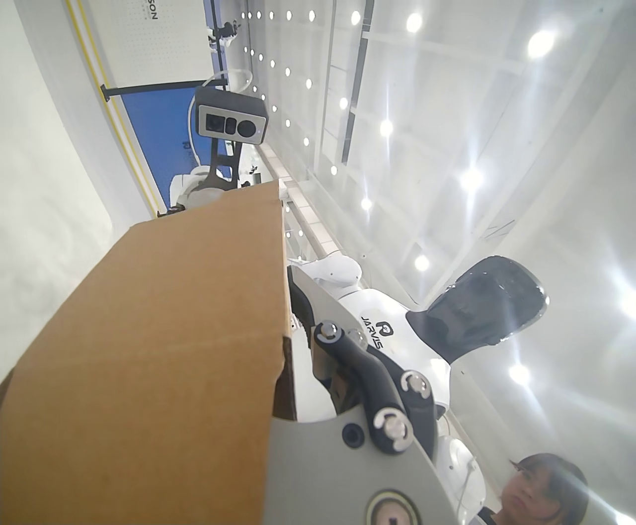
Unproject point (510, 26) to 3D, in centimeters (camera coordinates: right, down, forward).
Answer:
(283.4, -330.9, 281.6)

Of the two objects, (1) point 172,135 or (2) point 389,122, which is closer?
(1) point 172,135

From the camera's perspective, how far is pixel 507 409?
381.3 cm

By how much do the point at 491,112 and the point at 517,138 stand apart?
574mm

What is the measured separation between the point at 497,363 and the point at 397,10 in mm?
6275

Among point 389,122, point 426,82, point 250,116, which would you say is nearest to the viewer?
point 250,116

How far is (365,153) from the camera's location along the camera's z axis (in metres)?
5.279

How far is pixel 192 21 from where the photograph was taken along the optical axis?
1903 millimetres

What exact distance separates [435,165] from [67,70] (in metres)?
4.941

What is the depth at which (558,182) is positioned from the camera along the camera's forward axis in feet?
9.957

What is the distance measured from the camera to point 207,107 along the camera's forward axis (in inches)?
8.03

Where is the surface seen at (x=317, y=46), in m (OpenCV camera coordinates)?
(0.305, -5.053, 5.216)

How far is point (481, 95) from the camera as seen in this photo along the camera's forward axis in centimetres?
337.7

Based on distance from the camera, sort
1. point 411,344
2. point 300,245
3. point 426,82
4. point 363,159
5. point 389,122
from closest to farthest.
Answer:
point 411,344, point 426,82, point 389,122, point 363,159, point 300,245

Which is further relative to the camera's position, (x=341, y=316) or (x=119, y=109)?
(x=119, y=109)

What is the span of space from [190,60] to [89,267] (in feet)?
8.622

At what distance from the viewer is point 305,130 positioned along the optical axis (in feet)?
21.459

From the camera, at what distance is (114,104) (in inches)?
85.20

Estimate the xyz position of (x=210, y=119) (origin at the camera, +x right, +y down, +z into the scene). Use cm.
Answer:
(-8.5, -13.5, 21.3)

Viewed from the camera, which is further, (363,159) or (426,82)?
(363,159)

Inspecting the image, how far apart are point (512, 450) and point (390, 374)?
5.863 m

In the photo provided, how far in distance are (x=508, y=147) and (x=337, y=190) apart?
147.13 inches

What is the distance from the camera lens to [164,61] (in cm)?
205.4
